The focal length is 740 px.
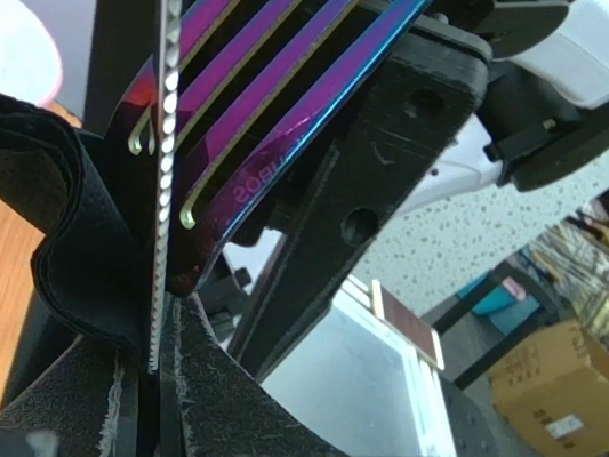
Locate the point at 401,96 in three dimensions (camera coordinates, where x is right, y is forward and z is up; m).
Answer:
(0.020, 0.167, 0.029)

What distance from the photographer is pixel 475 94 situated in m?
0.167

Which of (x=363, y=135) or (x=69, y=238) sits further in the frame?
(x=363, y=135)

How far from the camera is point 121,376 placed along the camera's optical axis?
0.093m

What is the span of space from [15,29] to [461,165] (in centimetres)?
37.8

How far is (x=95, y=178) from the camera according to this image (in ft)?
0.351

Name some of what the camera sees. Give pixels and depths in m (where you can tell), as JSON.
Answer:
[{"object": "purple fork", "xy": [289, 64]}, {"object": "black paper napkin", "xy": [49, 198], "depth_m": 0.110}, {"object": "pale grey knife", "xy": [169, 43]}]

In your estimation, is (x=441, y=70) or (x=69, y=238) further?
(x=441, y=70)

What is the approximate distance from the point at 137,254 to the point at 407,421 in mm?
889

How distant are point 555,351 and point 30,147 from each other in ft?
12.259

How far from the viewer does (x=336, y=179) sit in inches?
6.99

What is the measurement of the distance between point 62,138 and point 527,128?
47.0 cm

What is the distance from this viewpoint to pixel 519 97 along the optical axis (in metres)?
0.539

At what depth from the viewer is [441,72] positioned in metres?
0.165

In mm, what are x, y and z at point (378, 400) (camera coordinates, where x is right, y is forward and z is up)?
(83, 928, -205)

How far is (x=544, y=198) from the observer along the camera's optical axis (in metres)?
2.756

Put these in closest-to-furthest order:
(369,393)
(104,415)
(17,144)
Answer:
(104,415) → (17,144) → (369,393)

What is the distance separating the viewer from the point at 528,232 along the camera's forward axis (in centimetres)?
282.7
